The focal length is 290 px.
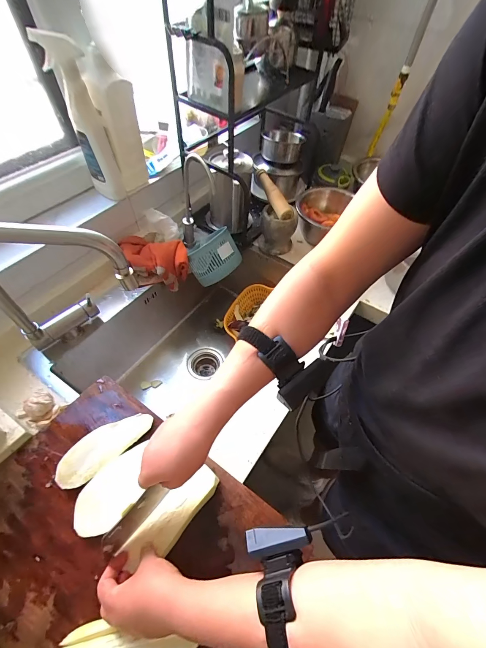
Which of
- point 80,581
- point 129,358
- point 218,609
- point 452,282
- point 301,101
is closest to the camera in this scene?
point 452,282

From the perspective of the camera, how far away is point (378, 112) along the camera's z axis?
1.120 metres

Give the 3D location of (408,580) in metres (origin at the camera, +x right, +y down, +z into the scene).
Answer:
(0.130, 0.202, 0.201)

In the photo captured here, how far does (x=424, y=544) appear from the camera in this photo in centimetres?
31.8

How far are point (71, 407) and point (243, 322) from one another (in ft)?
1.723

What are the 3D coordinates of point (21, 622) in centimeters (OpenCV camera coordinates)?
(-29.9, 40.3, 33.6)

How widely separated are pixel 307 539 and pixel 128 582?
22.9cm

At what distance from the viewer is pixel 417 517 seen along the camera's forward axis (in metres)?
0.318

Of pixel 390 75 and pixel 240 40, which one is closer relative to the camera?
pixel 240 40

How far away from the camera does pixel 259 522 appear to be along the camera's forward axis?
0.421m

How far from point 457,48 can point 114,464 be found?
59.5 centimetres

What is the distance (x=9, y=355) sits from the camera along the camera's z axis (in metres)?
0.614

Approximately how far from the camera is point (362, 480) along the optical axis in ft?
1.254

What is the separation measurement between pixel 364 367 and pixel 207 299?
724 millimetres

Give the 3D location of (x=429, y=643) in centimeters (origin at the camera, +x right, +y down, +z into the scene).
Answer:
(12.6, 21.6, 16.8)

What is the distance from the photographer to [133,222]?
2.572 feet

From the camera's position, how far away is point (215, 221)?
0.978 metres

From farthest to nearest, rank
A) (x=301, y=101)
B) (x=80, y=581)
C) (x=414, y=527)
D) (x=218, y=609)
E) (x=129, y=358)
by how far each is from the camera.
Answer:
(x=301, y=101) → (x=129, y=358) → (x=80, y=581) → (x=414, y=527) → (x=218, y=609)

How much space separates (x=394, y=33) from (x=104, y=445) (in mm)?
1351

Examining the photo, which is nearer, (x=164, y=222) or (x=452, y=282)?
(x=452, y=282)

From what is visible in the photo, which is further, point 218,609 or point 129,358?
point 129,358

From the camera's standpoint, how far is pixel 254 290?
0.936 meters

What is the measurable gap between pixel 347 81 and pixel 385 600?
1203 mm
